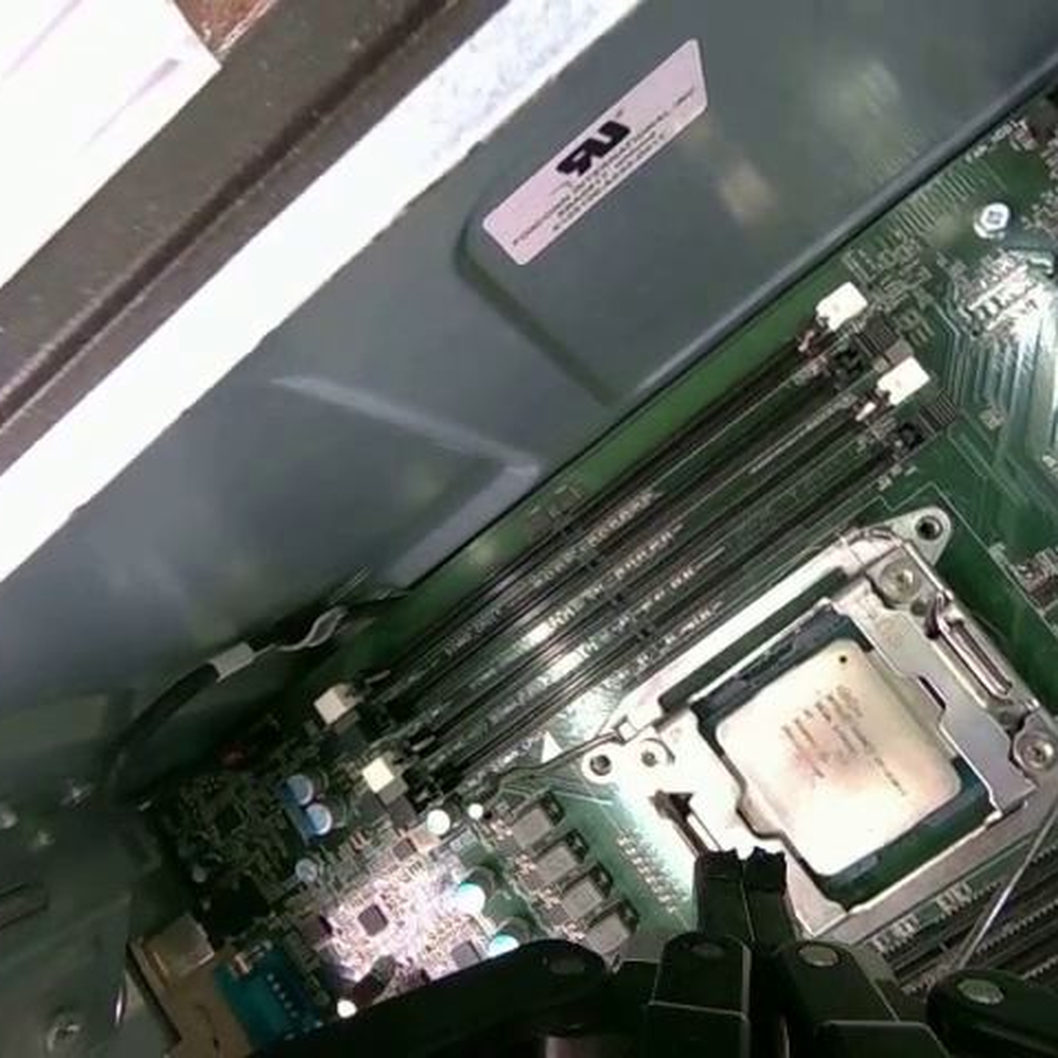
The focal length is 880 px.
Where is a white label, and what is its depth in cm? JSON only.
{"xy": [666, 100], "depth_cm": 9.8}
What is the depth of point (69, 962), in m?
0.17
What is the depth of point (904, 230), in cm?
19.5
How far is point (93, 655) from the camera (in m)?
0.14
